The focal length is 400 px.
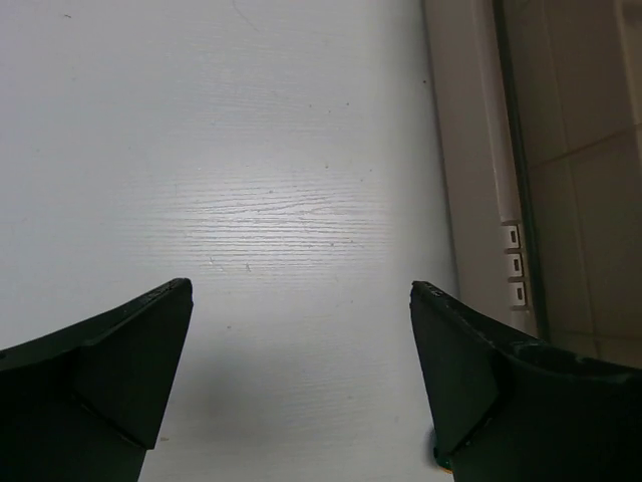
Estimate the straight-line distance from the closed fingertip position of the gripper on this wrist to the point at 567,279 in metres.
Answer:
0.19

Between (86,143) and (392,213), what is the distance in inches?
10.90

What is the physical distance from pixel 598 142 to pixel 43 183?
1.300 ft

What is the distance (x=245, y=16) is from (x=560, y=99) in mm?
282

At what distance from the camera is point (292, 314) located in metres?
0.35

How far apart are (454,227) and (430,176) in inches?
2.26

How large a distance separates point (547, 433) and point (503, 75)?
283 millimetres

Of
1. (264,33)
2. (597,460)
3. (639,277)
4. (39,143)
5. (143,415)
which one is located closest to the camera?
(597,460)

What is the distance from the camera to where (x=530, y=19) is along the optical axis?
0.26 meters

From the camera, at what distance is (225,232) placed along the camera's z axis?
1.128 feet

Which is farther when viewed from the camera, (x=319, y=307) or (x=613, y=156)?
(x=319, y=307)

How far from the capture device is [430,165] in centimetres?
38.9

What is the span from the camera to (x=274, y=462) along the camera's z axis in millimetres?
331

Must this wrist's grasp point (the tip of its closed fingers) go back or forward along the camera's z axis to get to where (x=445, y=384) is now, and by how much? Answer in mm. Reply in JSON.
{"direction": "back", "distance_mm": 40}

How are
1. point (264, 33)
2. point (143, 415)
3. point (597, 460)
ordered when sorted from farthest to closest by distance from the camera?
point (264, 33)
point (143, 415)
point (597, 460)

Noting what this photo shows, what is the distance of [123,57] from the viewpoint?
34.3cm

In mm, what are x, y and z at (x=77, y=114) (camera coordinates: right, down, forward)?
(-200, -110, 331)

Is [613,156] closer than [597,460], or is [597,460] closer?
[597,460]

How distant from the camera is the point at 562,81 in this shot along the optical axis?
241mm

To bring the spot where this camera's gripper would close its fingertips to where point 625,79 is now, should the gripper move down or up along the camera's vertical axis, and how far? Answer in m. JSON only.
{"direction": "up", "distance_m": 0.104}

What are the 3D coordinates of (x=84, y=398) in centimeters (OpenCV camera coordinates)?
(-4.9, 3.3, 8.3)

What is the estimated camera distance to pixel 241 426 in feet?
1.08

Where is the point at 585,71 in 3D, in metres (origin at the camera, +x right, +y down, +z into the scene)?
(0.158, -0.101, 0.227)

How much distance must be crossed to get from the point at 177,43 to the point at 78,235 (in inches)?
7.50

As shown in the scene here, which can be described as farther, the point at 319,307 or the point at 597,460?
the point at 319,307

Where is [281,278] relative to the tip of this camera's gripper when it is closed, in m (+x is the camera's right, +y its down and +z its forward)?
(-0.023, 0.013, 0.200)

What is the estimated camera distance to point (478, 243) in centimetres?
31.4
